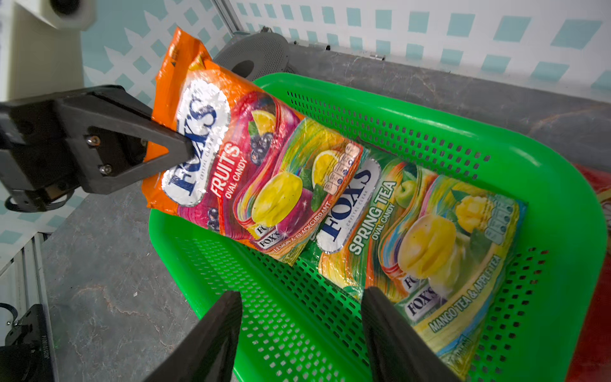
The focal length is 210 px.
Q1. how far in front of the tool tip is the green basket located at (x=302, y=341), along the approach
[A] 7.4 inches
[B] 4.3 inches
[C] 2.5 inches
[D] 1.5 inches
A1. [C]

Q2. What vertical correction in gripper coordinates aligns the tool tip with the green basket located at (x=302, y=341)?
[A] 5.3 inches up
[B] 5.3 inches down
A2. [B]

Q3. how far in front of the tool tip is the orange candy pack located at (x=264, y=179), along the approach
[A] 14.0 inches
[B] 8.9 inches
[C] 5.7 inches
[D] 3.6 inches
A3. [D]

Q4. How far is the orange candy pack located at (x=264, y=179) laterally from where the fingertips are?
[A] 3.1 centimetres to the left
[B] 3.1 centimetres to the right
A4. [A]

